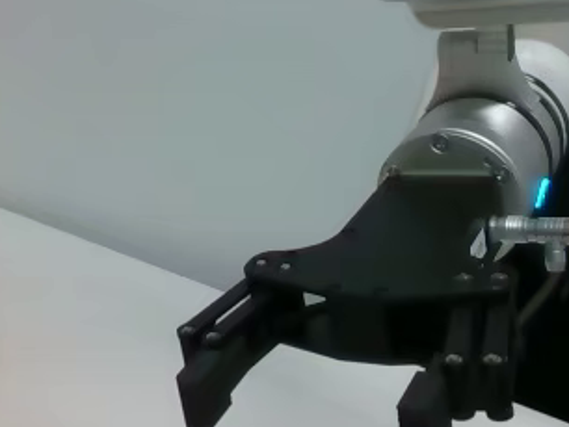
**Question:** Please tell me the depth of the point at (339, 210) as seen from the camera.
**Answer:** Estimated at 86.7 centimeters.

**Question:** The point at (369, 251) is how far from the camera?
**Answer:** The point at (369, 251) sits about 40.9 centimeters away.

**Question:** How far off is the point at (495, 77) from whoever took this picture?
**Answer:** Roughly 47.9 centimeters from the viewpoint.

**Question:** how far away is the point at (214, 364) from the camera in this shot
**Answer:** Close to 38.8 centimeters.

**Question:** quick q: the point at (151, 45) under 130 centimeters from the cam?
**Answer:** yes

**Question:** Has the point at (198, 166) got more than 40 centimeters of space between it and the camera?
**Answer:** yes

